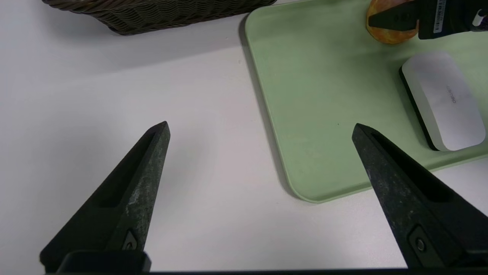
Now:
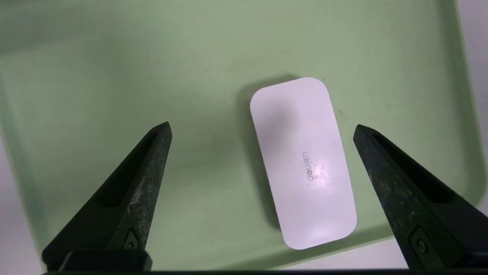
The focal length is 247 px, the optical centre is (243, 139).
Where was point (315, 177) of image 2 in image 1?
[456, 100]
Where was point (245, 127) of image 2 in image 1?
[395, 84]
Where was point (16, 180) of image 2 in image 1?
[256, 112]
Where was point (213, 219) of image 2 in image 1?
hidden
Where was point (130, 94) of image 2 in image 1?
[325, 64]
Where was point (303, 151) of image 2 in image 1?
[446, 86]
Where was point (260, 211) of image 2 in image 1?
[414, 135]
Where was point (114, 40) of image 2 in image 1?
[314, 35]
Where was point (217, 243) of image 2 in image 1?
hidden
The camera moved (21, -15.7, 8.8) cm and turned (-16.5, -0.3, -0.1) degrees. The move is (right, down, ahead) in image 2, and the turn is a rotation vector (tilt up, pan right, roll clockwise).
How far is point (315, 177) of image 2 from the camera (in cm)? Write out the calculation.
Same point in image 1: (456, 100)
Lens distortion: small
Without the rotation = (456, 100) rotated by (16.5, 0.3, 0.1) degrees = (479, 21)
Shift in x = 479 - 315 = 164 px
Pixels from centre = 479 - 243 = 236 px
Depth = (focal length · move right - pixels from centre · move ahead) / shift = (247 · 21 - 236 · 8.8) / 164 = (5187 - 2076.8) / 164 = 3110.2 / 164 = 19.0 cm
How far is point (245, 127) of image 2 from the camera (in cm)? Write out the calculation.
Same point in image 1: (395, 84)
Lens distortion: small
Without the rotation = (395, 84) rotated by (16.5, 0.3, 0.1) degrees = (415, 2)
Shift in x = 415 - 245 = 170 px
Pixels from centre = 415 - 243 = 172 px
Depth = (focal length · move right - pixels from centre · move ahead) / shift = (247 · 21 - 172 · 8.8) / 170 = (5187 - 1513.6) / 170 = 3673.4 / 170 = 21.6 cm
